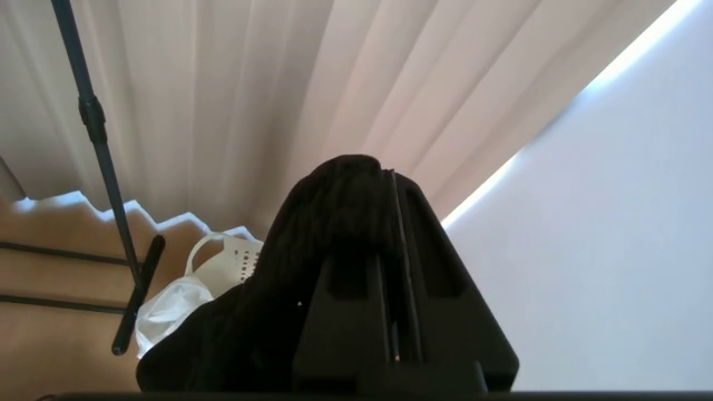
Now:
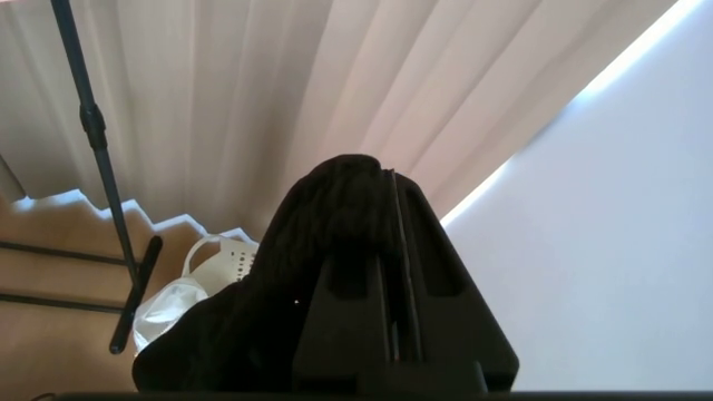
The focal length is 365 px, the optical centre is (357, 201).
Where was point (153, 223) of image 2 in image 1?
[155, 222]
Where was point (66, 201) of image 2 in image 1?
[67, 202]
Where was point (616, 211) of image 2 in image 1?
[626, 204]
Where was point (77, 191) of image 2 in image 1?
[78, 192]
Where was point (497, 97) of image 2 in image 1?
[502, 91]
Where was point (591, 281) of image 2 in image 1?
[600, 276]
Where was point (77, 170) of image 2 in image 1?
[78, 173]
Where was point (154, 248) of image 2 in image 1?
[156, 248]
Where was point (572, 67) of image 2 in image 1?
[578, 59]
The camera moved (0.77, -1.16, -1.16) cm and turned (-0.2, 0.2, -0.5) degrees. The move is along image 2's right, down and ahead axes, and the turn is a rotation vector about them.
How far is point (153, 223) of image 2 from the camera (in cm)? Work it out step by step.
Match in image 1: (155, 222)
Lens distortion: small
Without the rotation = (155, 222) rotated by (0.2, -0.2, 0.5) degrees = (153, 219)
Shift in y = 219 - 223 = -4 px, too small to triangulate
Depth by eye: about 140.1 cm
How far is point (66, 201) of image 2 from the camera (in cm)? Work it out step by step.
Match in image 1: (67, 202)
Lens distortion: small
Without the rotation = (67, 202) rotated by (0.2, -0.2, 0.5) degrees = (65, 198)
Shift in y = 198 - 201 = -3 px, too small to triangulate
Depth by eye: about 132.7 cm
